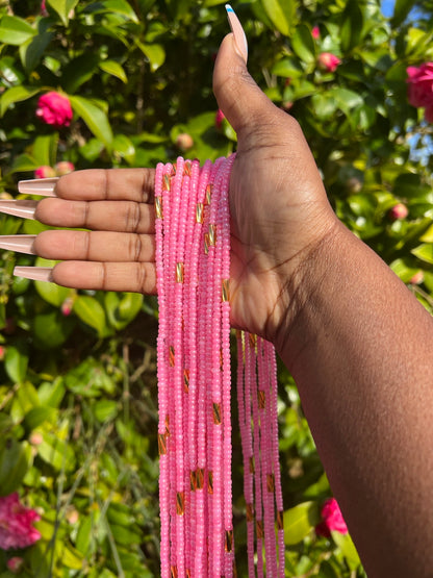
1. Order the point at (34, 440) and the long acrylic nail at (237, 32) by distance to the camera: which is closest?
the long acrylic nail at (237, 32)
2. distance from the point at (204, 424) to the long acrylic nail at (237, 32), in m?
0.229 m
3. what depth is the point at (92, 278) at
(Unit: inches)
18.1 in
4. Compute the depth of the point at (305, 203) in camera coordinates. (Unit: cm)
41.3 cm
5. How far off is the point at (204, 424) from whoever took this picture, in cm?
42.4 cm
